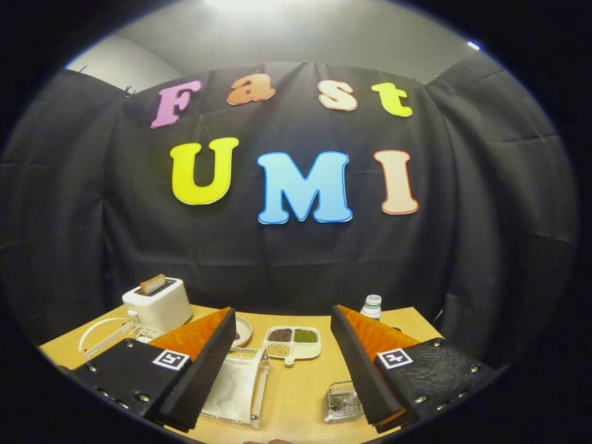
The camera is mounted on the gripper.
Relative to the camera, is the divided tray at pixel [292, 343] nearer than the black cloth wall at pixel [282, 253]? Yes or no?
Yes
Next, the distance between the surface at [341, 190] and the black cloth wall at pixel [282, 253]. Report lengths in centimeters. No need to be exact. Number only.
35
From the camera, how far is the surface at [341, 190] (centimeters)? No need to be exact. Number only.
73
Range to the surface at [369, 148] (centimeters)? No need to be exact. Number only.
73
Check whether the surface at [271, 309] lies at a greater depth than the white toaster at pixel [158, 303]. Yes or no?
Yes
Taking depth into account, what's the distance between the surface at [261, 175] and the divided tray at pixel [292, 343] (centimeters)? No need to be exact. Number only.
65
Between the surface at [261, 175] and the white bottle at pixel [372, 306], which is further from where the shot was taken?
surface at [261, 175]
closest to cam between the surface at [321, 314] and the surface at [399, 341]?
surface at [399, 341]
